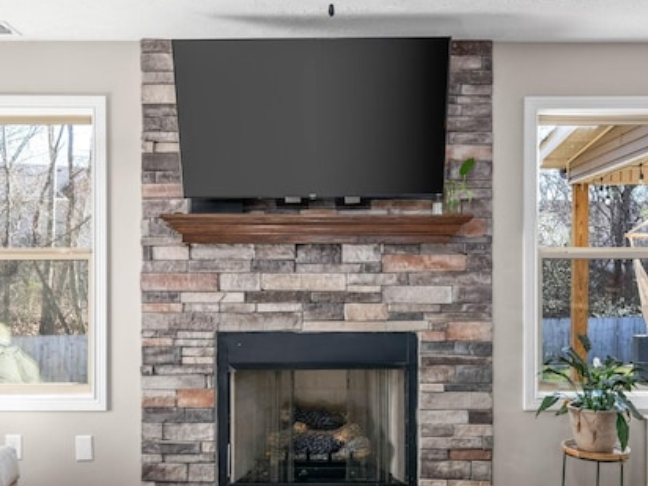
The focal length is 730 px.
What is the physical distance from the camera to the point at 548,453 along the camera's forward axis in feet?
13.0

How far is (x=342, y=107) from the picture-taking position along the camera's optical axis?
3753 millimetres

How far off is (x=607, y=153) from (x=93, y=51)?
114 inches

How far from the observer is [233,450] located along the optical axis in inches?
154

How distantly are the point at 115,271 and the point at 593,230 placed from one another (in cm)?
267

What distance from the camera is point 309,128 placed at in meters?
3.76

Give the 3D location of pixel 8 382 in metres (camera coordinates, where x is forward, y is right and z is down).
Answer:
(4.04, -1.76, 0.78)

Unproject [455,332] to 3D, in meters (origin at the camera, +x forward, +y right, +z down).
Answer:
(3.93, 0.71, 0.48)

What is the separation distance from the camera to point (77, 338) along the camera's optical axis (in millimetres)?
4066

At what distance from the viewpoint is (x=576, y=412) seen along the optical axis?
3.55 metres

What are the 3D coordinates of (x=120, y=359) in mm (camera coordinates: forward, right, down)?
(3931, -1106, 632)

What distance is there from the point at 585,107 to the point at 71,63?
2786 mm

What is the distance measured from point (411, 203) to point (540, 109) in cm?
86

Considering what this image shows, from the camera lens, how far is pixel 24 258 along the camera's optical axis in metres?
4.03

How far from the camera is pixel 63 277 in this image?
4.06 metres

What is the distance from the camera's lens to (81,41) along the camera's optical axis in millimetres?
3947

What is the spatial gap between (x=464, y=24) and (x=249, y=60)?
110 centimetres

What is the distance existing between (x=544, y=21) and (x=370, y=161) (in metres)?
1.09
